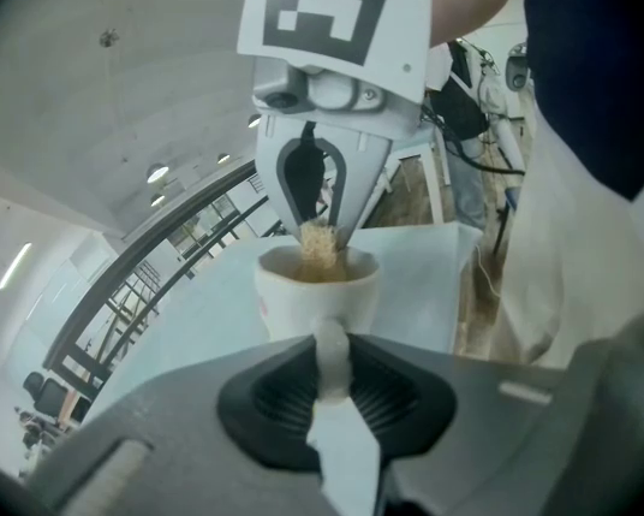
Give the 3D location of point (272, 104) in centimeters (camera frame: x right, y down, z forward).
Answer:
(-2.7, -8.1, 7.5)

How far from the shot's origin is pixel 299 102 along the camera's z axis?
78 mm

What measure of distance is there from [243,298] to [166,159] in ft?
19.377

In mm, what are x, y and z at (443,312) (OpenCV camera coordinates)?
(115, 53, 151)

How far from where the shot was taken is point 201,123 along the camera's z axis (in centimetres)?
350.8

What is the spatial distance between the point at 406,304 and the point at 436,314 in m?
0.033

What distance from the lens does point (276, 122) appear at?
10.1 centimetres

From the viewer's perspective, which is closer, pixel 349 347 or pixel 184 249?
pixel 349 347

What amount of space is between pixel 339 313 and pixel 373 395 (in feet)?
0.178

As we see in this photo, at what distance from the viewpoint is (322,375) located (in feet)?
0.327

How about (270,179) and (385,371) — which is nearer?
(385,371)

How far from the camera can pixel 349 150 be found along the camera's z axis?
0.327 feet

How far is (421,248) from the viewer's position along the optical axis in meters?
0.222

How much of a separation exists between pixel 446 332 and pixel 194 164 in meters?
6.925

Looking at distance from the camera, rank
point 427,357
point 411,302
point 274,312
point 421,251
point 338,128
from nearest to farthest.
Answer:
1. point 427,357
2. point 338,128
3. point 274,312
4. point 411,302
5. point 421,251

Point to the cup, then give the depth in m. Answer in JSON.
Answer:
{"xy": [290, 298], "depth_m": 0.121}

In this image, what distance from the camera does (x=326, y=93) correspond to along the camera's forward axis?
73 mm

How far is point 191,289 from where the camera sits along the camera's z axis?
0.540 m
